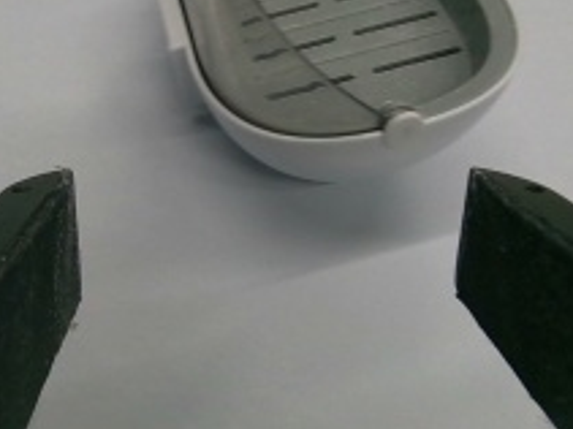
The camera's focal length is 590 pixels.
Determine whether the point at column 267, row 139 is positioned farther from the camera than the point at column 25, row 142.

No

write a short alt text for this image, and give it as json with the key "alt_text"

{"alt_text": "grey oval container with a slotted insert and clear cover on a white surface, seen between two black gripper fingers"}

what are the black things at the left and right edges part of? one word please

gripper

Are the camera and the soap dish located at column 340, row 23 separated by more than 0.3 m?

No

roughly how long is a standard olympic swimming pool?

50 metres

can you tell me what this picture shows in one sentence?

a light grey, rounded container with a slotted tray inside and a clear cover sits on a plain pale surface, with two dark gripper fingers at the left and right edges.

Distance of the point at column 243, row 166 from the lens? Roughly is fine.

Approximately 0.19 m

